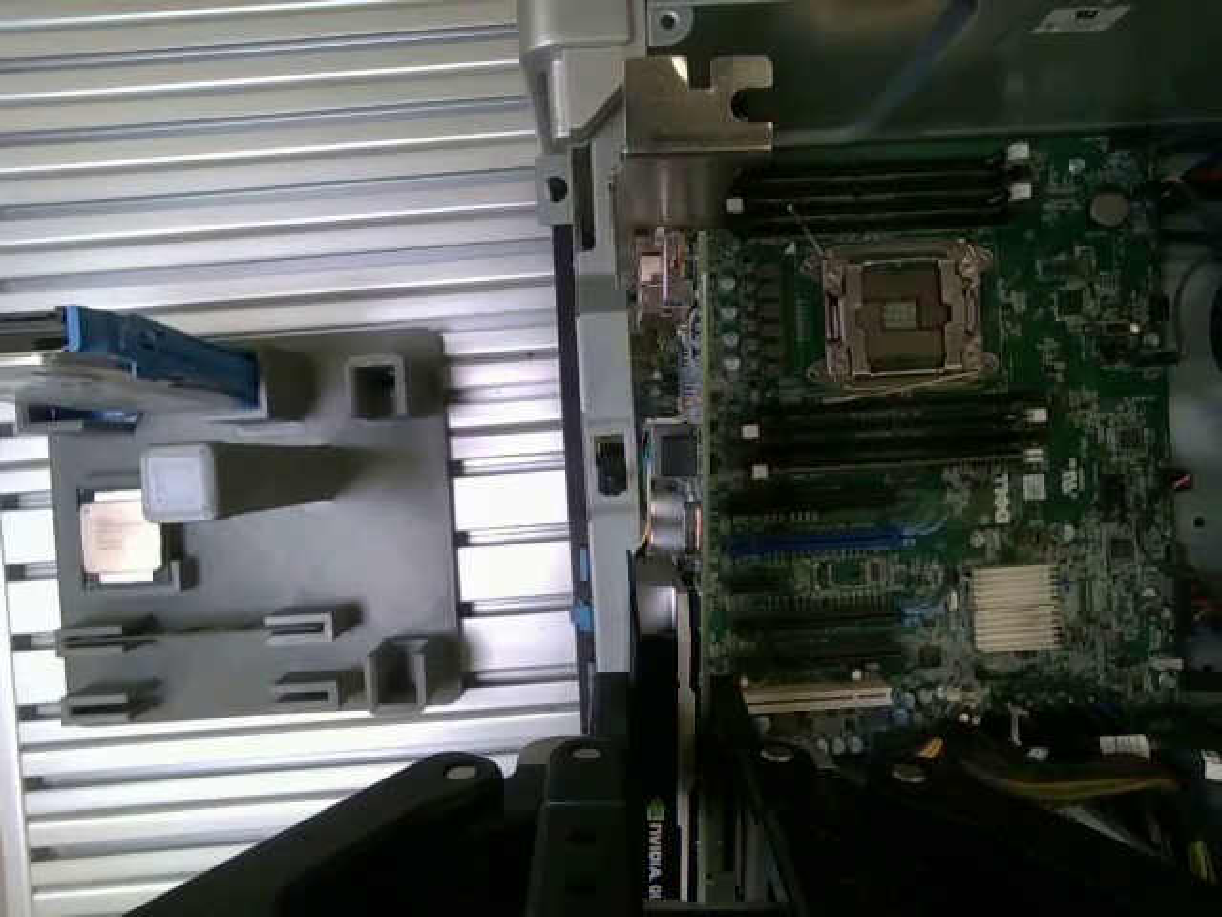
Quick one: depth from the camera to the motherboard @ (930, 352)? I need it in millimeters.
about 393 mm
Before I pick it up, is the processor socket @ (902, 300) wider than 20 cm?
no
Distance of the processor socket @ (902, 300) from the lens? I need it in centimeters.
about 39.3 cm
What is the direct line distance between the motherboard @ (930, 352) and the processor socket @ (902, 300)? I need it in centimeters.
about 3.1 cm
